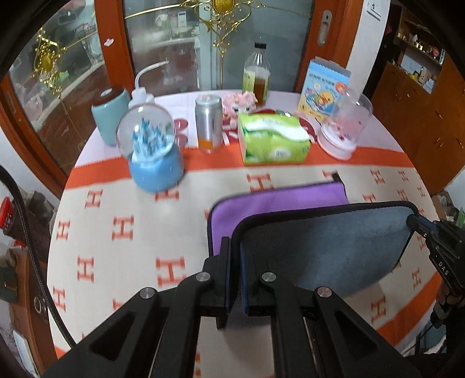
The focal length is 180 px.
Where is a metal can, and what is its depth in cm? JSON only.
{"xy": [208, 122], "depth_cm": 31.8}
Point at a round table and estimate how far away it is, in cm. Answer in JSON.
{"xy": [122, 232], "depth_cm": 27.2}
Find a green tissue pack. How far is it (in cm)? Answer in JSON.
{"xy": [273, 139], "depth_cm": 31.7}
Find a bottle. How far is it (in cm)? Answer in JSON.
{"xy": [257, 72], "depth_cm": 39.1}
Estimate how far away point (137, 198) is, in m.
0.309
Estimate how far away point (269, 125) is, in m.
0.324
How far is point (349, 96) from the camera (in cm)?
27.9
